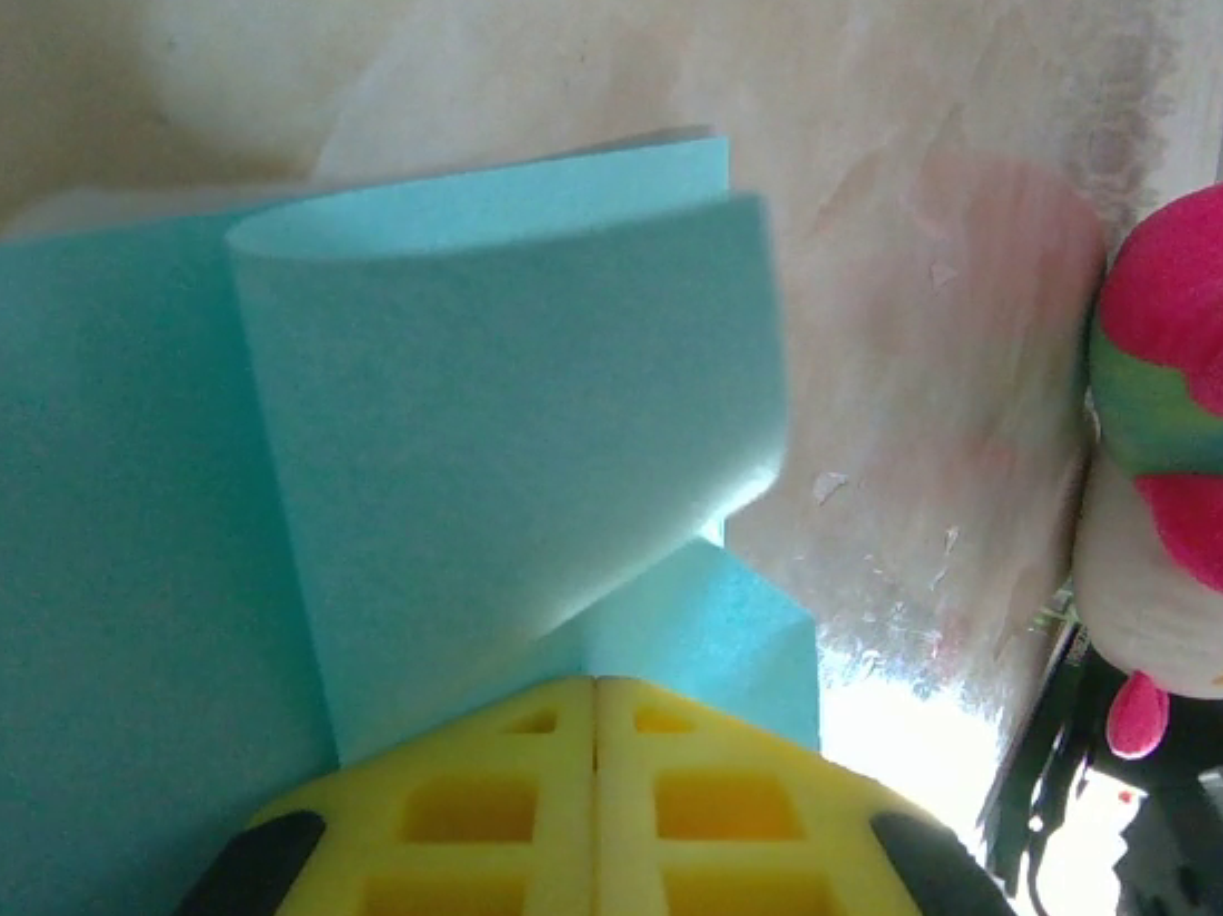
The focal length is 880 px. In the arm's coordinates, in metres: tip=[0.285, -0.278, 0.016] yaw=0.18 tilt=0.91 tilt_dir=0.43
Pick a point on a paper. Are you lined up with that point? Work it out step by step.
Paper: at (491, 417)
Where the gripper would land if lowered straight down: (560, 705)
Offset right in the picture ≈ -0.015 m
Offset up in the picture ≈ 0.037 m
Picture right, in the arm's axes = (cos(yaw), sin(yaw)) = (cos(0.18), sin(0.18)) = (0.984, 0.179)
Picture up, in the arm's axes = (-sin(yaw), cos(yaw)) = (-0.179, 0.984)
Move = offset right × picture right + offset up × picture up = -0.015 × (0.984, 0.179) + 0.037 × (-0.179, 0.984) = (-0.021, 0.034) m
Goal = tip + move = (0.285, -0.278) + (-0.021, 0.034) = (0.264, -0.244) m
Distance to move = √((-0.021)² + 0.034²) = 0.040 m
Lined up (within 0.02 m)? 0.040 ≥ 0.02, so no
